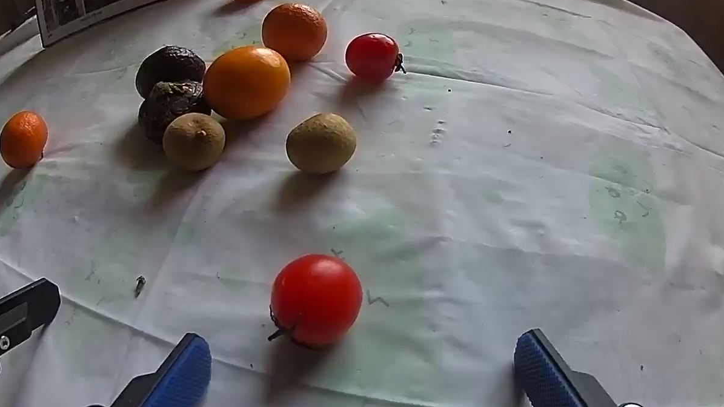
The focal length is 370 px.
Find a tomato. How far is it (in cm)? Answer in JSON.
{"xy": [317, 294], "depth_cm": 10.1}
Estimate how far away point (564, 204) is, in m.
0.146
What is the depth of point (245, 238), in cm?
13.8
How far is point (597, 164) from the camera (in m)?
0.160
